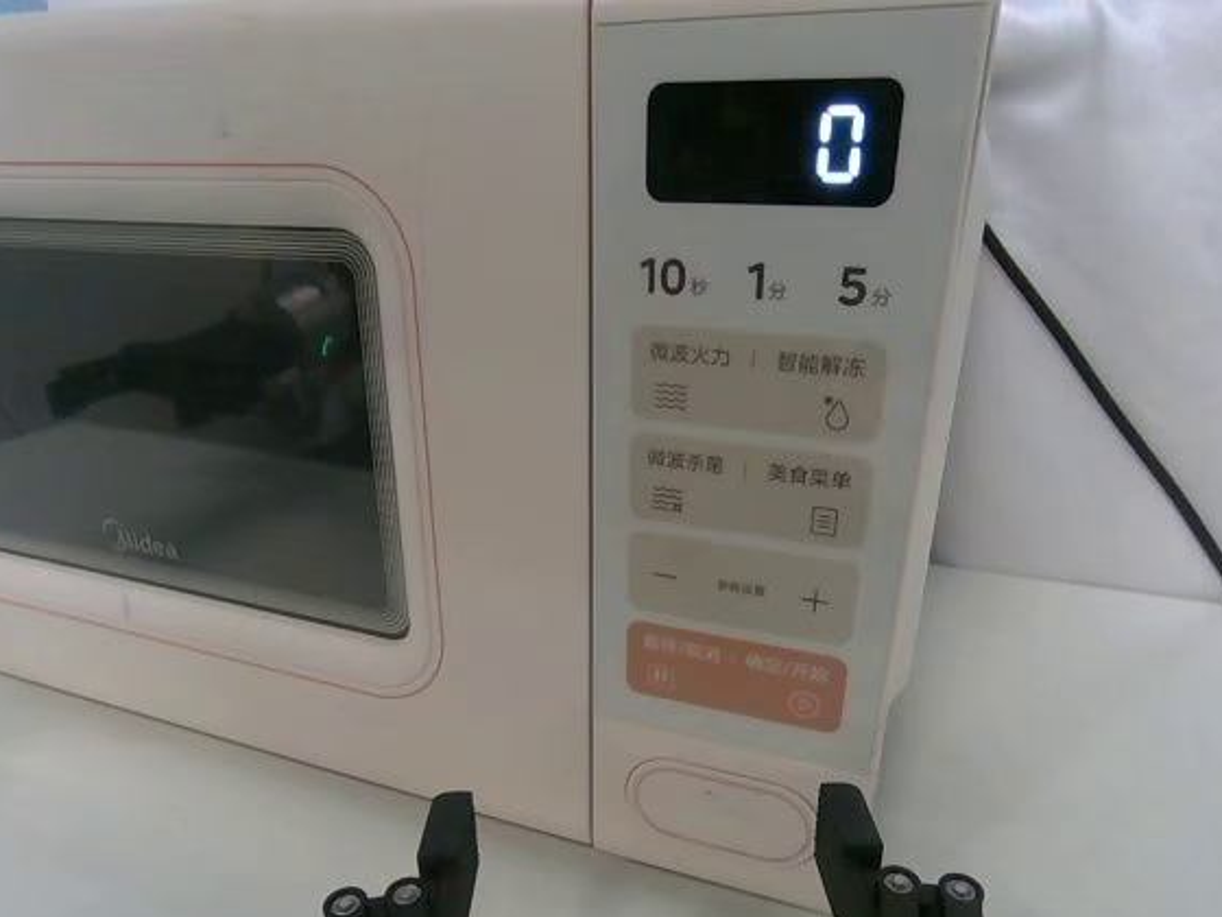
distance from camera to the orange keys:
0.231 meters
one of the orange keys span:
0.059 meters
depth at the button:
0.251 meters
